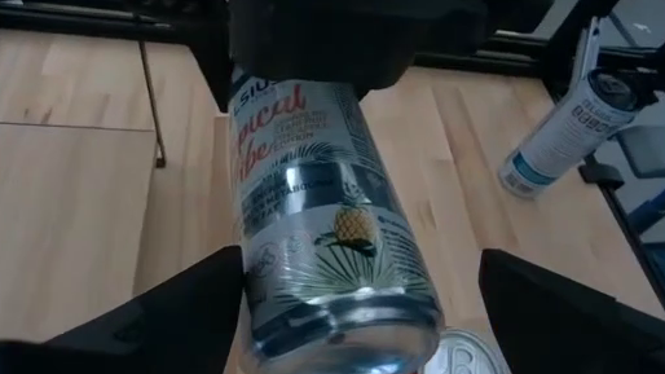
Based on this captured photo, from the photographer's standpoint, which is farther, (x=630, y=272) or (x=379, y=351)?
(x=630, y=272)

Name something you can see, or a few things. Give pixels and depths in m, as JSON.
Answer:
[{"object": "pale pineapple can", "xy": [322, 240], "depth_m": 0.108}]

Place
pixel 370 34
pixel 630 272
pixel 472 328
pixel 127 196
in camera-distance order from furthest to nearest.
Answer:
pixel 630 272
pixel 472 328
pixel 127 196
pixel 370 34

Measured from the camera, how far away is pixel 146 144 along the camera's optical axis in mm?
370

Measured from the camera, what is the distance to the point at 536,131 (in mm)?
436

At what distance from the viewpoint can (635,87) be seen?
0.38 m

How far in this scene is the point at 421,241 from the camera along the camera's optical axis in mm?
425

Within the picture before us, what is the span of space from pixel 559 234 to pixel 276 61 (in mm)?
464

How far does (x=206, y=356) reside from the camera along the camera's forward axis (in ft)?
0.26

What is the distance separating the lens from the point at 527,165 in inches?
17.64

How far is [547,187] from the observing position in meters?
0.51

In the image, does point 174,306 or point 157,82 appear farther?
point 157,82

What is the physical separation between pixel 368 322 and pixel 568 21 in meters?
0.60

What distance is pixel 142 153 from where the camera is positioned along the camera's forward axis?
0.36m

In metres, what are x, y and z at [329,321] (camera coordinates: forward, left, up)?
(0.096, 0.001, -0.031)

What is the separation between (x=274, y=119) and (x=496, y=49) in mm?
572

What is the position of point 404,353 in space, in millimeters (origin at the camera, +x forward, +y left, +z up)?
(112, -19, -45)

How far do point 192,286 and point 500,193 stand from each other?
0.46m
